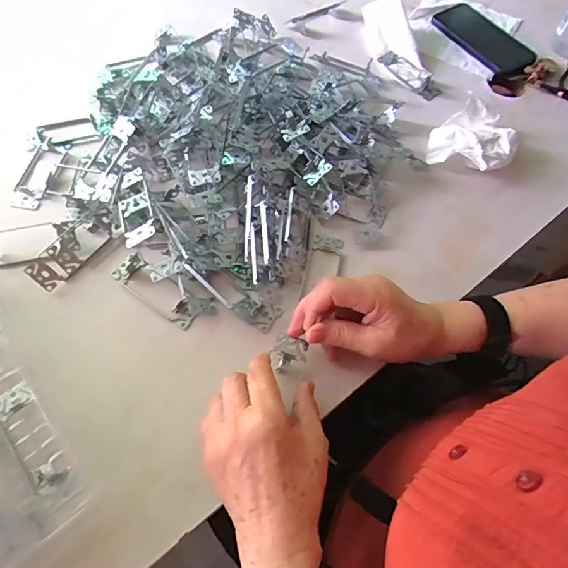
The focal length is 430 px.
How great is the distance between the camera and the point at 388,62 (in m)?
0.613

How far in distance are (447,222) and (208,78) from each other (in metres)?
0.360

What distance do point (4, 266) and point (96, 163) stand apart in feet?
0.518

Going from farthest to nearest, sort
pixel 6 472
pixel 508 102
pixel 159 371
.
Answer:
pixel 508 102 → pixel 159 371 → pixel 6 472

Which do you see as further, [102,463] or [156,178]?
[156,178]

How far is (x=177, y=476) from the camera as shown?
1.251 ft

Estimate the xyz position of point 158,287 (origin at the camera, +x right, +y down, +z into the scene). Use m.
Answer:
(-0.133, 0.003, 0.455)

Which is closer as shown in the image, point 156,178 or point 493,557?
point 493,557

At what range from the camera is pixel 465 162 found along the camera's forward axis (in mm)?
514

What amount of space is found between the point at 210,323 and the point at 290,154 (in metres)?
0.223

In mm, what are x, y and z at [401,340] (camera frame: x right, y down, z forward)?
(104, 50, 376)

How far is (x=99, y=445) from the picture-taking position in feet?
1.219

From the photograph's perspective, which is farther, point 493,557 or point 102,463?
point 102,463

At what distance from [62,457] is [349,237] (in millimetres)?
343

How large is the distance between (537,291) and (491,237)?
11.3 centimetres

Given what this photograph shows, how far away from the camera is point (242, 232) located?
465mm

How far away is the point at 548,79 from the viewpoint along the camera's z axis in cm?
57.4

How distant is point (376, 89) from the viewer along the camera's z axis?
57.2cm

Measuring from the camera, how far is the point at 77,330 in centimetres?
43.1

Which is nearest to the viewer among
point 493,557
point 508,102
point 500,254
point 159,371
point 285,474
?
point 493,557

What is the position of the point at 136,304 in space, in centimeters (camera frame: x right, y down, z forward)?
(-15.3, 2.1, 44.8)

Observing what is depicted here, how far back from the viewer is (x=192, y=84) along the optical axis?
569mm

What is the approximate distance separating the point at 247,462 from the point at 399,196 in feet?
1.115
